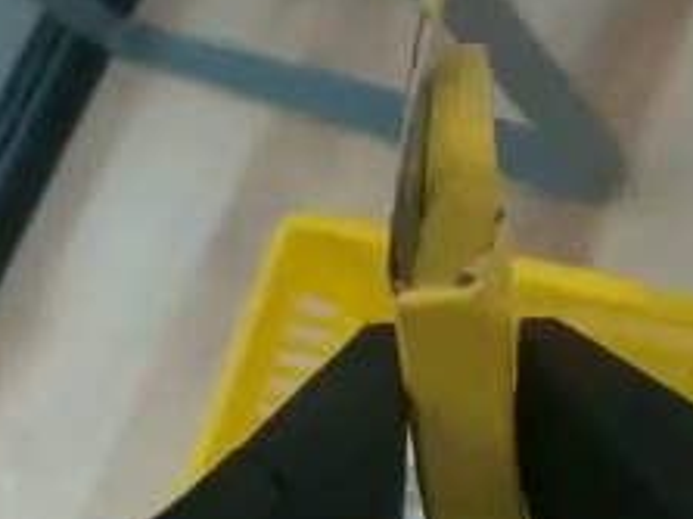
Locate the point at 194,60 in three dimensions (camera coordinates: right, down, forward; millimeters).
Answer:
(-57, -75, 374)

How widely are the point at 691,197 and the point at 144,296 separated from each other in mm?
190

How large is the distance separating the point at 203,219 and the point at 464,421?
27.0 cm

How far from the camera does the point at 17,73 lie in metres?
0.406

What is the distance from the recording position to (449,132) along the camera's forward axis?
0.314 feet

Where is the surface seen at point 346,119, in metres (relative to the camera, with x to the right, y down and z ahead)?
(0.000, -0.046, 0.325)

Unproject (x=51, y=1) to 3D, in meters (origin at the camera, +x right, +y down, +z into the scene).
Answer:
(-0.110, -0.096, 0.372)

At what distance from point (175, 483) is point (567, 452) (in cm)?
24.8

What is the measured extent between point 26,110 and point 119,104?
0.037 m

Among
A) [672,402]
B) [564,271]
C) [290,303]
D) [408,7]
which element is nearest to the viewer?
[672,402]

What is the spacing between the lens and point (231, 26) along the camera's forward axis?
1.222ft

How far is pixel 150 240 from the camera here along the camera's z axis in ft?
1.187

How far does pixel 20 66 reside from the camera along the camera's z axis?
40.6cm

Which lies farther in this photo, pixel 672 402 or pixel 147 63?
pixel 147 63

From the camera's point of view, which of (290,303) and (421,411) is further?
(290,303)

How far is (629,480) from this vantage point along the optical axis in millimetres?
72

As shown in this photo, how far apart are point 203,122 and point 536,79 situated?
0.175 meters

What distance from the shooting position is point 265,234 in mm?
331

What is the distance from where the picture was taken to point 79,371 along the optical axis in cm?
36.2

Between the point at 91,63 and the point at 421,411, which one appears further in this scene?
the point at 91,63

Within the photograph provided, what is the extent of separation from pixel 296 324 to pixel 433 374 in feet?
0.551

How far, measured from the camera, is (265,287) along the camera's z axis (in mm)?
248

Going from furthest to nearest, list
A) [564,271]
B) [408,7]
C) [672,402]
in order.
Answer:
1. [408,7]
2. [564,271]
3. [672,402]
